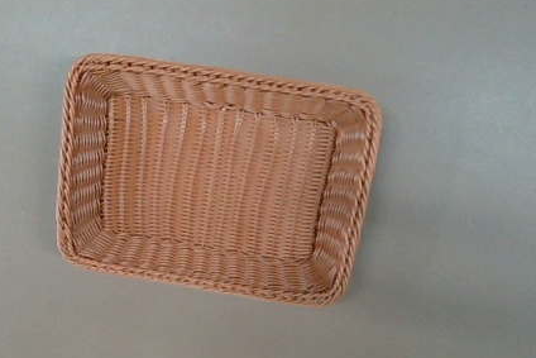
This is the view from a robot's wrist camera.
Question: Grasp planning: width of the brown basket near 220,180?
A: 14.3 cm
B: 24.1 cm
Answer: B

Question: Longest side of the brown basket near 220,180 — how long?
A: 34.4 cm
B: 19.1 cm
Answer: A

